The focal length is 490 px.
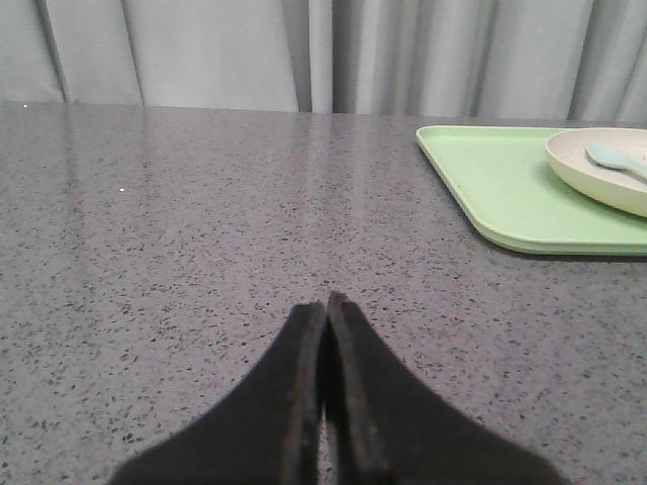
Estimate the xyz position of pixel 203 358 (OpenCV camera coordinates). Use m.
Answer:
(-0.053, 0.061, 0.218)

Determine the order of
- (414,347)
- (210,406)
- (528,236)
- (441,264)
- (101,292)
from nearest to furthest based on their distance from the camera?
(210,406) < (414,347) < (101,292) < (441,264) < (528,236)

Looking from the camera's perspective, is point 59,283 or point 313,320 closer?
point 313,320

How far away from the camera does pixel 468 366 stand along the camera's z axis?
0.22 meters

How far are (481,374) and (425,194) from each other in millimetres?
203

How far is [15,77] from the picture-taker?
61.6 cm

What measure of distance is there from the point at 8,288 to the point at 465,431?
0.878 ft

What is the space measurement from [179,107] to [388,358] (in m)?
0.60

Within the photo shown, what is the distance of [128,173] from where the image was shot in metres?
0.42

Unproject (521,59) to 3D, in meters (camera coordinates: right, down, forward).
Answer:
(0.249, -0.203, 0.631)

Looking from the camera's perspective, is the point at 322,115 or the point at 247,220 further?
the point at 322,115

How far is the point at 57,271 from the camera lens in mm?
278

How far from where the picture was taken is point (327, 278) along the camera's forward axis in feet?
0.92

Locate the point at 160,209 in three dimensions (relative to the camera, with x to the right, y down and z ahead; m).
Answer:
(-0.117, -0.007, 0.354)

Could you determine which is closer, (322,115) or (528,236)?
(528,236)

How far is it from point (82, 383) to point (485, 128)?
46.5cm

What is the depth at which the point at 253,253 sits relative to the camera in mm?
303

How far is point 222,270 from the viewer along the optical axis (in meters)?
0.28

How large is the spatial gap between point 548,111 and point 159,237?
0.55m

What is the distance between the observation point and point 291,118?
60.5cm

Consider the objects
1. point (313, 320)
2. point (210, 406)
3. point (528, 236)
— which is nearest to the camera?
point (313, 320)

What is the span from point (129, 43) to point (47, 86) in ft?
0.39

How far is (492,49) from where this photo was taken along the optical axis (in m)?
0.65
